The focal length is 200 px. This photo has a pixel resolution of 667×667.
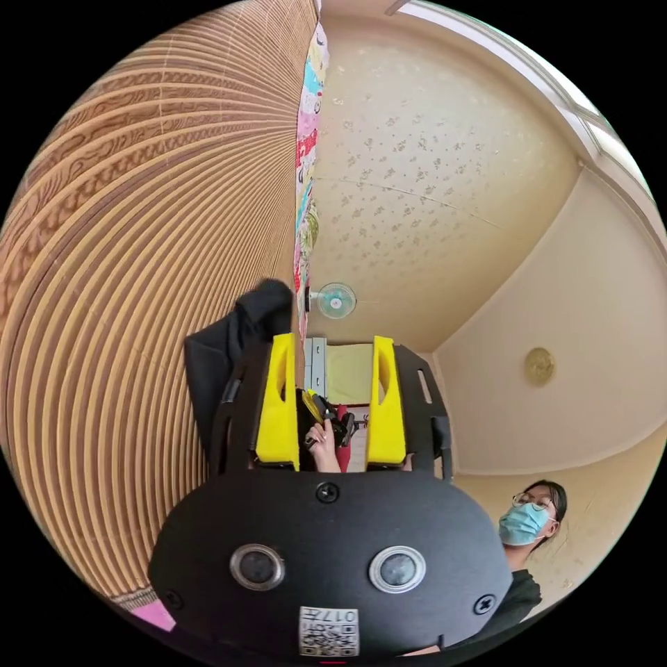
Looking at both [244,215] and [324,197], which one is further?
[324,197]

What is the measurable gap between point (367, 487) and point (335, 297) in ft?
6.165

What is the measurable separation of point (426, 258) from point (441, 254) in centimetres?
16.8

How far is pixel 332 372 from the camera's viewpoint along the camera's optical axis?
9.250ft

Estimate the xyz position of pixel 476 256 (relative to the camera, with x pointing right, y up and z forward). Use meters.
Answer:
(1.545, 0.933, 1.737)

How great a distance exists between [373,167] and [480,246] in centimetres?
141.2

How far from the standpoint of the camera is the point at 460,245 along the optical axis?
5.433 ft

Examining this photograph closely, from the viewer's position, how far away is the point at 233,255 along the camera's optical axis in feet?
0.680

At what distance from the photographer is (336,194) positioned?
50.30 inches

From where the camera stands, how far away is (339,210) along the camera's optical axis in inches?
55.05

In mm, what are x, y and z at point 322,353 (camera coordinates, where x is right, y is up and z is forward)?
(-198, -184, 2771)

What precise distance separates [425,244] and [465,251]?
20.03 inches

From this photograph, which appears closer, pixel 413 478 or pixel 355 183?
pixel 413 478

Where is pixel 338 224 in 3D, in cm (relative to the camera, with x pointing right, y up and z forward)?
(1.1, 97.8, 150.1)

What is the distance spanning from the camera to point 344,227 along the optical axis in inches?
60.26

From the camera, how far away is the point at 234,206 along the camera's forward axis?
0.184 metres

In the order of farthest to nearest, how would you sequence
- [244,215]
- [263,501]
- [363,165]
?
[363,165] > [244,215] > [263,501]

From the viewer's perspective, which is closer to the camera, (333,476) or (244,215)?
(333,476)

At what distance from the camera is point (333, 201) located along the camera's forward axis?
1.327m

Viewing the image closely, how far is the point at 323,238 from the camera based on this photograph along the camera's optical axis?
5.261ft

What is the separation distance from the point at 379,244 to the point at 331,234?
1.506 ft

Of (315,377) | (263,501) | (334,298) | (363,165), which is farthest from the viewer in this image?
(315,377)

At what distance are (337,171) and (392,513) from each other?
167.4cm
